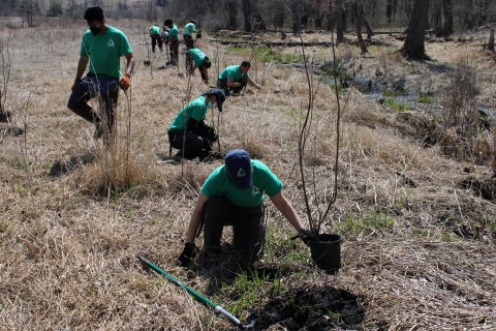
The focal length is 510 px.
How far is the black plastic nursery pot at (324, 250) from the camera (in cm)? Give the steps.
Endpoints: (326, 233), (326, 271)
Actual size ≈ 22.9 cm
Apparent size = 271 − 233 = 38 px
Depth = focal length × actual size / apparent size = 510 × 22.9 / 38 = 307.3 cm
